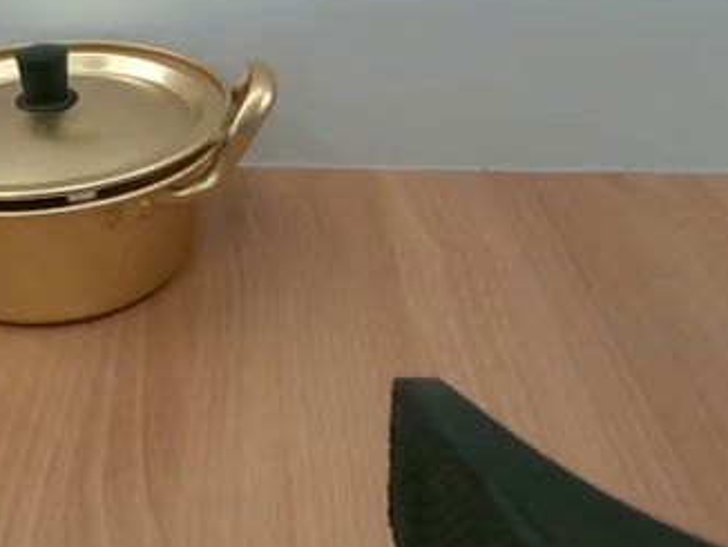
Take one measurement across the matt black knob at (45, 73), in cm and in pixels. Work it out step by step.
Actual size ≈ 3.0 cm
Edges: (45, 45), (45, 114)
Apparent size = 114 − 45 = 69 px
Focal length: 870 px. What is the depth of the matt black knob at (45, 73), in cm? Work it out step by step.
Depth = focal length × actual size ÷ apparent size = 870 × 3.0 ÷ 69 = 37.8 cm
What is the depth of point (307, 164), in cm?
50.3
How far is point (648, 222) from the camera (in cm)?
44.9
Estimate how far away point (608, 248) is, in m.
0.43
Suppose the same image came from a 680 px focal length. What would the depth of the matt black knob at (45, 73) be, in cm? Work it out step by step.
Depth = focal length × actual size ÷ apparent size = 680 × 3.0 ÷ 69 = 29.6 cm
